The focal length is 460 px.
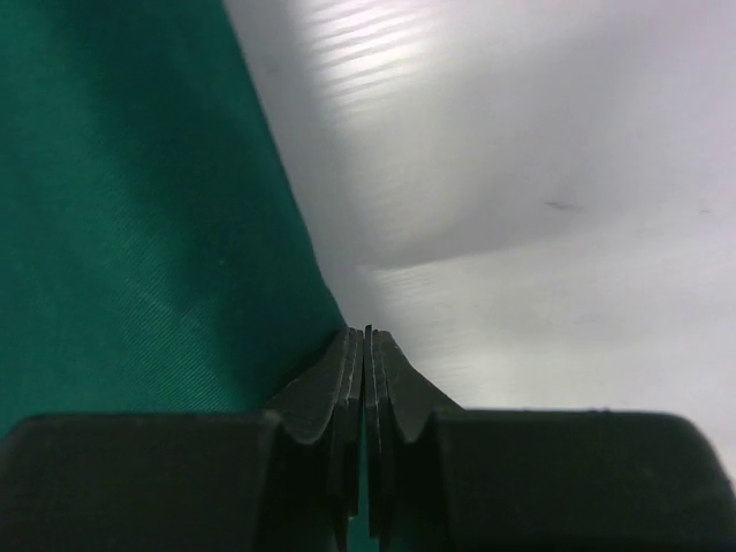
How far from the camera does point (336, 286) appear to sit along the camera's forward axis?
17.6 cm

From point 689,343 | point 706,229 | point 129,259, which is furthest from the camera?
point 689,343

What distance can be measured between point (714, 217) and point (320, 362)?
135 mm

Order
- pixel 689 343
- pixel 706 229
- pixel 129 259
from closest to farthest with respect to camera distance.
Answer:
pixel 129 259 < pixel 706 229 < pixel 689 343

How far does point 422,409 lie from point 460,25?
0.352 ft

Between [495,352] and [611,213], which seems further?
[495,352]

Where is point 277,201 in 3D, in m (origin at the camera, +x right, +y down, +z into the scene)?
(-0.028, -0.023, 0.141)

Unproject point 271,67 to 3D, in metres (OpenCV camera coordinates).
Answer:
(-0.030, -0.064, 0.139)

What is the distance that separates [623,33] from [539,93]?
0.025 meters

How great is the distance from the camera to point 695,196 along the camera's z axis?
14.3 cm

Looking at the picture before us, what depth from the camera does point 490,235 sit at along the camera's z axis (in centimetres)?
15.8

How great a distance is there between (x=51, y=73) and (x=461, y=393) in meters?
0.177

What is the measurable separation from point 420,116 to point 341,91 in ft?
0.085

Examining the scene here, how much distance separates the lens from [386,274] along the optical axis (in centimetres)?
17.1

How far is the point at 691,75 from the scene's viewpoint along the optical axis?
0.127 m

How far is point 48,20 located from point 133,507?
0.126 metres

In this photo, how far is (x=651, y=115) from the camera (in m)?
0.133

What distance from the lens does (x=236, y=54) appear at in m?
0.131

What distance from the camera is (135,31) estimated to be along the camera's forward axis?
114 mm

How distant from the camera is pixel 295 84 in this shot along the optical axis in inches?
5.54

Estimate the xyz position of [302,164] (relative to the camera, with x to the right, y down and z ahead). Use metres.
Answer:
(-0.022, -0.038, 0.153)

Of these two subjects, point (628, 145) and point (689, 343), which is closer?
point (628, 145)
